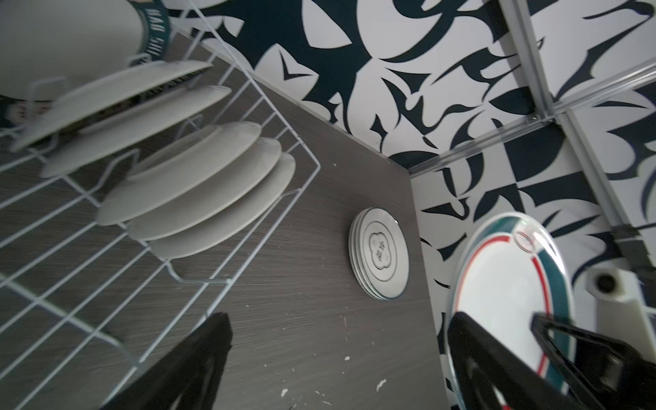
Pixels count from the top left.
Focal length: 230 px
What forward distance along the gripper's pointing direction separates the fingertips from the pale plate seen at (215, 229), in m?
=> 0.100m
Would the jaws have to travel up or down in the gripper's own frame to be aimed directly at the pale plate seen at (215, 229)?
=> Down
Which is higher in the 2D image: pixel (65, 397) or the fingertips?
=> The fingertips
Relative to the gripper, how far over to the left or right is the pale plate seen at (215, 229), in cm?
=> Left: 10.1cm
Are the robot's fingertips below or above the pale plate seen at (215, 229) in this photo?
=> Below
